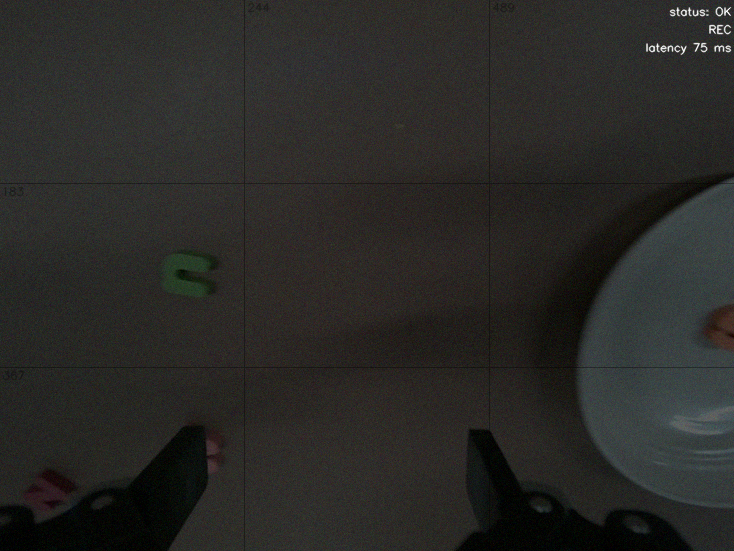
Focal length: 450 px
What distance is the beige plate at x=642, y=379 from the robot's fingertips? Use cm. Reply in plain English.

About 19.1 cm from the beige plate at x=642, y=379.

